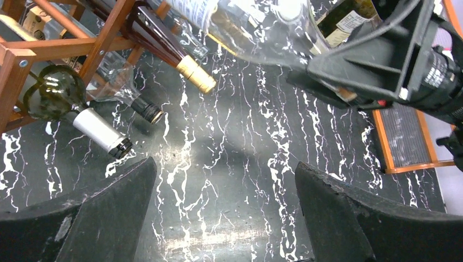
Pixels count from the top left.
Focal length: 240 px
Along the gripper's forward direction, how far do the fingertips have left to the gold foil cap at x=188, y=67 in inches?
Answer: 8.7 in.
Give me the fingertip distance to the dark bottle at x=52, y=95. [inches]
Answer: 9.3 in.
Gripper pointing at the gold foil cap at x=188, y=67 with under 2 in of offset from its axis? Answer yes or no.
Answer: No.
